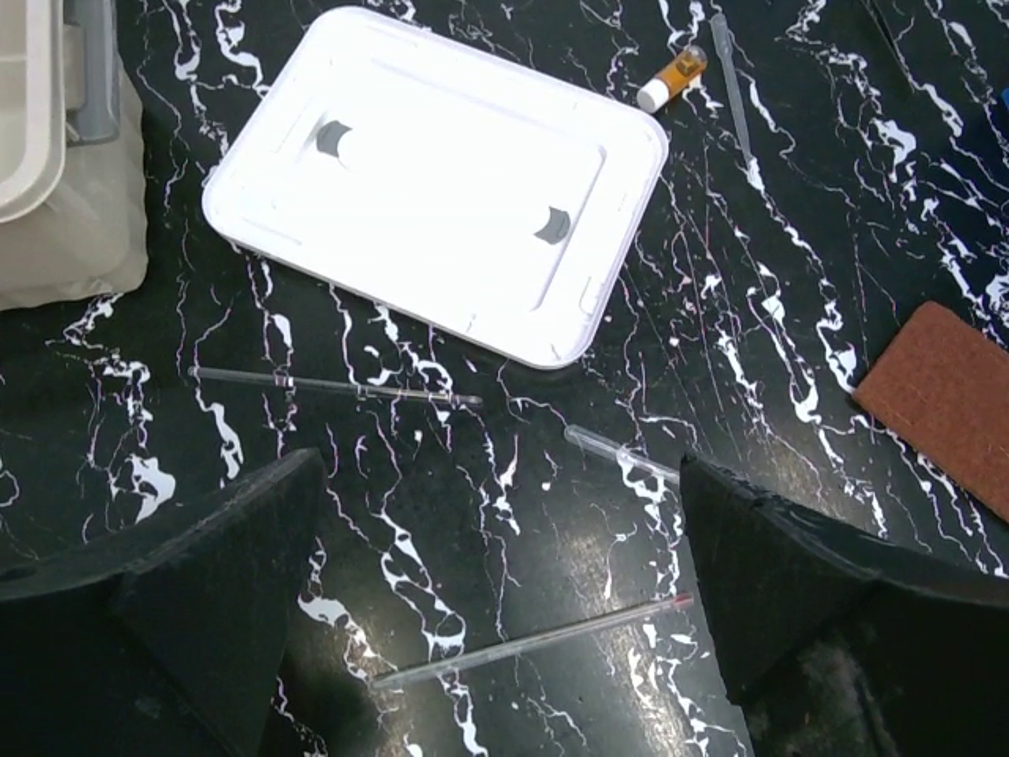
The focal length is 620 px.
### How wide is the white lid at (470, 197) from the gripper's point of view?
about 29.0 centimeters

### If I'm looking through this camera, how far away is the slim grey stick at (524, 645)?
about 37.4 centimeters

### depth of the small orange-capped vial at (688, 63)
about 48.9 centimeters

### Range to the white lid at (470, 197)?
about 45.2 centimeters

